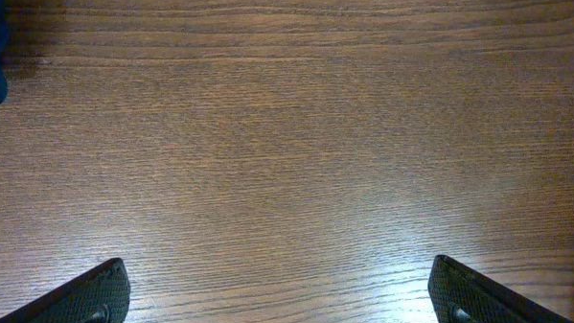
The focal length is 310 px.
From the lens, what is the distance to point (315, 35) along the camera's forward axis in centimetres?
16.4

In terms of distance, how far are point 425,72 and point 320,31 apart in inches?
2.48

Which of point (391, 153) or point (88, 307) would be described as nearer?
point (88, 307)

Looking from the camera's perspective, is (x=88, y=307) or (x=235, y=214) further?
(x=235, y=214)

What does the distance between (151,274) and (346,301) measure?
0.125 meters

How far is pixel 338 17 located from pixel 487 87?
0.309ft

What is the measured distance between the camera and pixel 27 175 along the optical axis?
169 millimetres

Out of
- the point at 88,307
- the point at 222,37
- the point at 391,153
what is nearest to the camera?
the point at 88,307

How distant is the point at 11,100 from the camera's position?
159 millimetres

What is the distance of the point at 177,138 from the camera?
171 millimetres

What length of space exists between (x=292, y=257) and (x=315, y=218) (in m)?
0.029

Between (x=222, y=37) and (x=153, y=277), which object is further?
(x=153, y=277)

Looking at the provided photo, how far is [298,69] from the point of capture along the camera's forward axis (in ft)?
0.550

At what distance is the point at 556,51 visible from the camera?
0.176m

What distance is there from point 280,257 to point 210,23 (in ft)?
0.456

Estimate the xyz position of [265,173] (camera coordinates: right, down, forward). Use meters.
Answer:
(-0.012, 0.007, 0.180)

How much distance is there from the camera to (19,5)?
150mm

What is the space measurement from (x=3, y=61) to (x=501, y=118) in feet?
0.894

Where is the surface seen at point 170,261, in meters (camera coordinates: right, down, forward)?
(-0.071, 0.061, 0.187)

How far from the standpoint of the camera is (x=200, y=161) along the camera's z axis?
175mm

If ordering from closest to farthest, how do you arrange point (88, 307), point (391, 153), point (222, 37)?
point (88, 307), point (222, 37), point (391, 153)

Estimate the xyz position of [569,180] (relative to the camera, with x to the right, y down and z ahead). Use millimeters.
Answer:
(177, 12, 196)

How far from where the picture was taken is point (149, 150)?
0.171 meters
